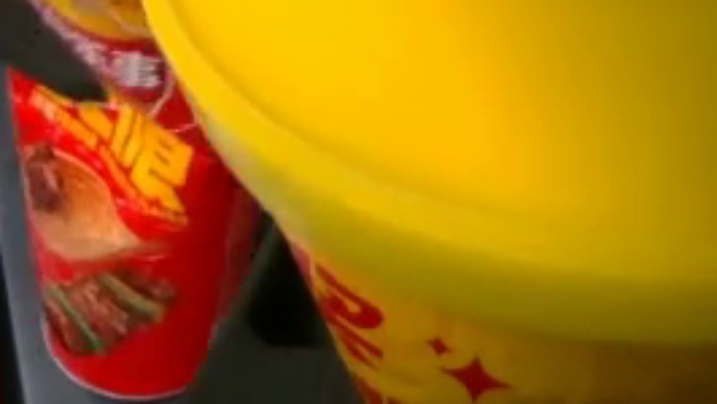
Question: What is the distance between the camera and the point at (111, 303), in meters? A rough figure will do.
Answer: 0.25 m

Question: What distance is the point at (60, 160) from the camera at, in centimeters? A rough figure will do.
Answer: 23 cm

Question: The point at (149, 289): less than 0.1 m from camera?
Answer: Nope

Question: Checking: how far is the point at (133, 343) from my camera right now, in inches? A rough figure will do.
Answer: 10 in

